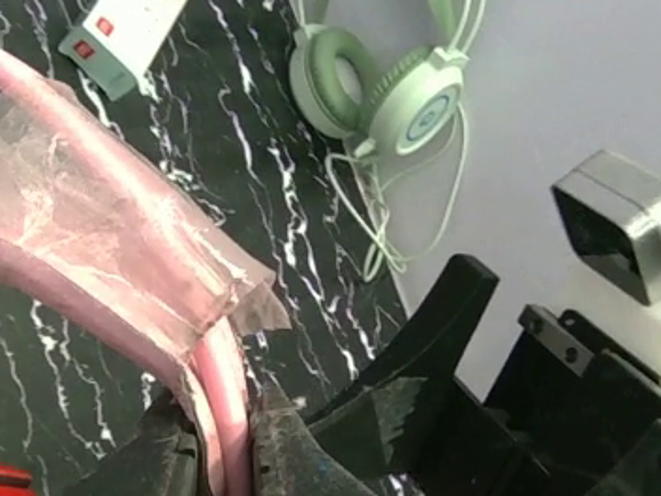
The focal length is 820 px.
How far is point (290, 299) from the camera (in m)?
0.685
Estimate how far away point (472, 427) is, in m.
0.324
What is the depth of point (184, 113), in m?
0.649
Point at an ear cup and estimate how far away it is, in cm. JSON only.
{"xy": [333, 49], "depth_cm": 74.8}
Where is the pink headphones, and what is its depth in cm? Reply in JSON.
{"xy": [51, 215], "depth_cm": 11.8}
